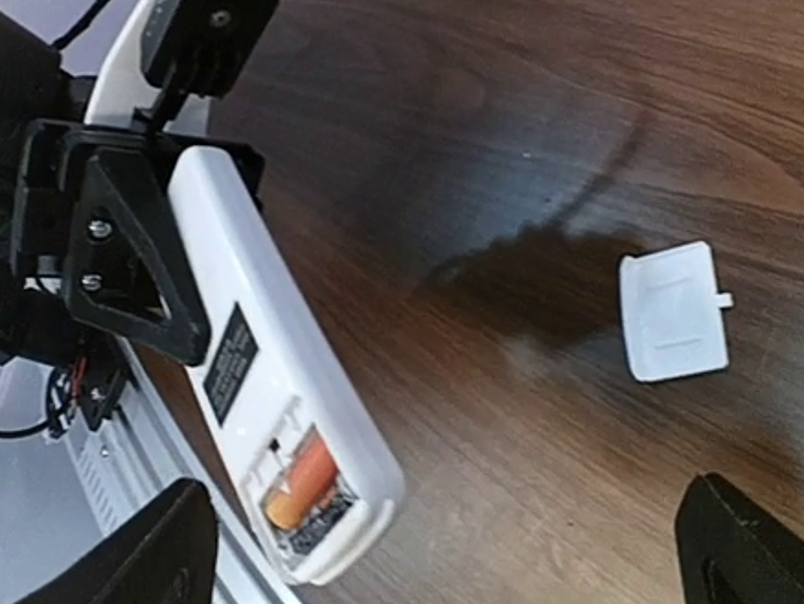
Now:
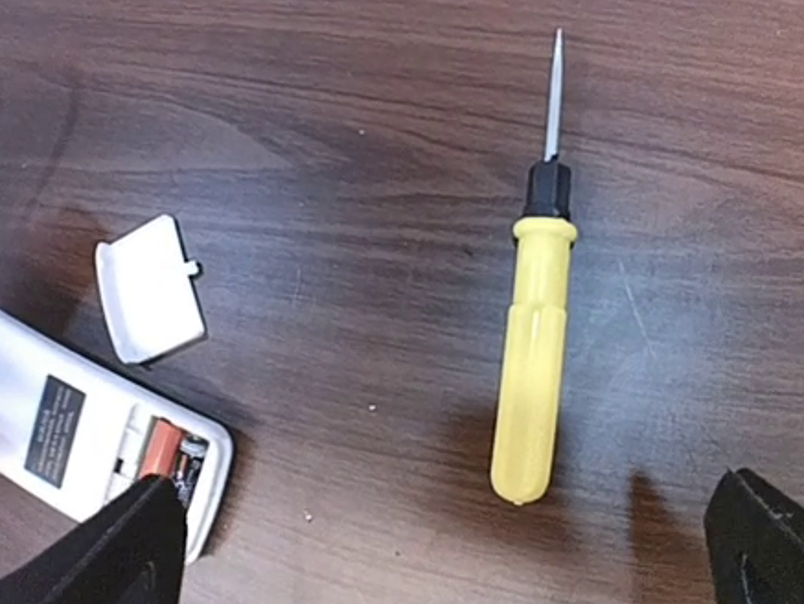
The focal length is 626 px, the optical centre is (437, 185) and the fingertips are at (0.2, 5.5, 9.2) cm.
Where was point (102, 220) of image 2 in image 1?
[623, 231]
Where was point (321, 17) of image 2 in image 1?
out of view
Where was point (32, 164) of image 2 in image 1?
[538, 157]
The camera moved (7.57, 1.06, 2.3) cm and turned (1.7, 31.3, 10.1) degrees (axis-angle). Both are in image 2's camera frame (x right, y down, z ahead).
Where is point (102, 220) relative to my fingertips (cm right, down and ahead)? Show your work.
Same point in image 1: (623, 231)
Lens distortion: too large to triangulate
Estimated depth ≈ 22.7 cm
Right of the camera ≈ -13.5 cm
Down from the camera ≈ 1.4 cm
From the fingertips = (right, down, depth) - fingertips = (-13.5, 1.4, 22.7) - (0.2, 5.5, 9.2) = (-13.7, -4.1, 13.5) cm
Between the fingers? no
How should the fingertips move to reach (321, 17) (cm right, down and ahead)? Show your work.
Same point in image 1: out of view, so can't triangulate
Estimated depth ≈ 23.9 cm
Right of the camera ≈ -4.6 cm
Down from the camera ≈ -6.7 cm
From the fingertips = (right, down, depth) - fingertips = (-4.6, -6.7, 23.9) - (0.2, 5.5, 9.2) = (-4.8, -12.2, 14.7) cm
Between the fingers? no
